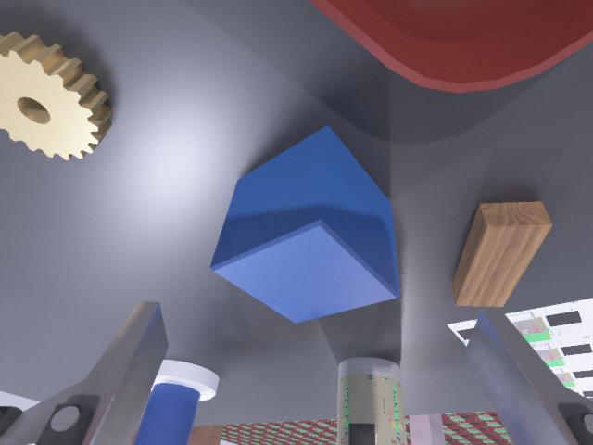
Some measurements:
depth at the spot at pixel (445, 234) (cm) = 18.2
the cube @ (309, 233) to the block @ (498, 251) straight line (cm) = 10.8
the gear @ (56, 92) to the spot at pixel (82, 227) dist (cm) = 10.9
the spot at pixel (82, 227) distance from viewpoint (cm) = 21.2
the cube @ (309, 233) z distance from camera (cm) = 10.9
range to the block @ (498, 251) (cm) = 16.4
